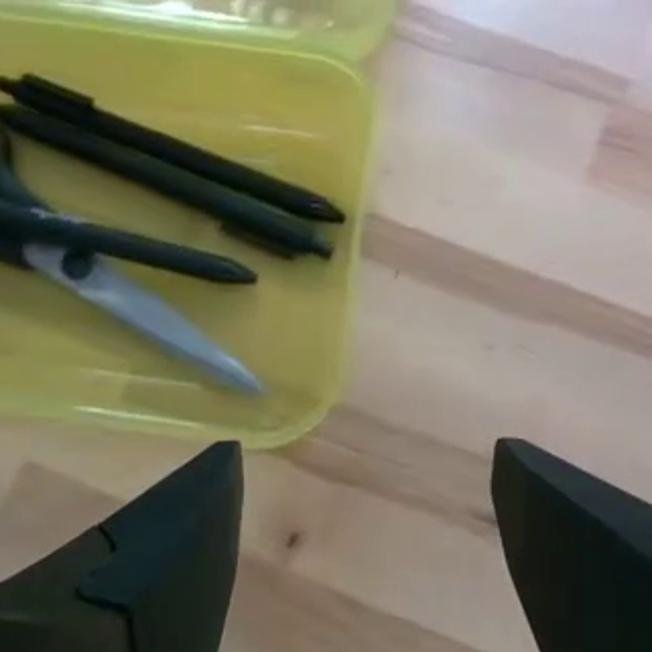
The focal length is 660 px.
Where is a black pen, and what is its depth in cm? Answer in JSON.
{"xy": [35, 92], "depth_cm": 25.4}
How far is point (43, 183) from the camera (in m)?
0.25
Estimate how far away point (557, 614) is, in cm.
8.5
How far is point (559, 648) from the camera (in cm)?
8.5
